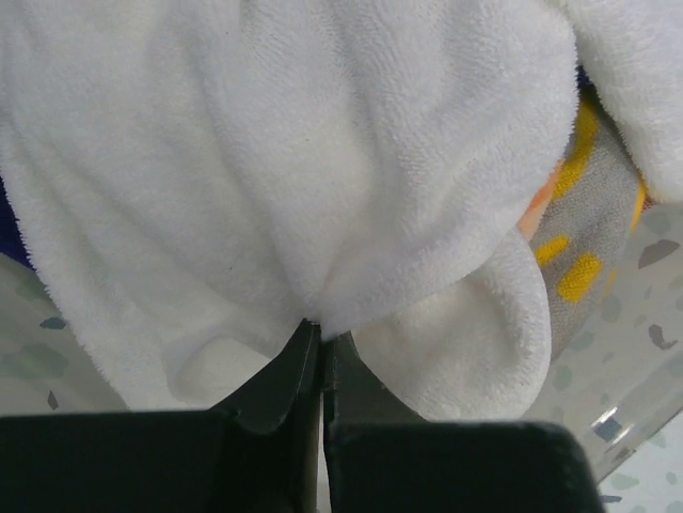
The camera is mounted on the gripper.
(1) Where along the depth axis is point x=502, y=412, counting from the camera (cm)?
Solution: Around 13.3 cm.
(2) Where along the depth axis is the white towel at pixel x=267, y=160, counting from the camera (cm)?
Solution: Around 12.1 cm.
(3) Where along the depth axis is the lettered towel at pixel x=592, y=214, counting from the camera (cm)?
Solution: Around 17.2 cm.
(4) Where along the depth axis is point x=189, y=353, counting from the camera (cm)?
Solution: Around 15.8 cm.
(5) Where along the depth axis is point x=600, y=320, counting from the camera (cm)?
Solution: Around 24.4 cm.
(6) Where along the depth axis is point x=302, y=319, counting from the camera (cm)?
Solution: Around 13.9 cm.
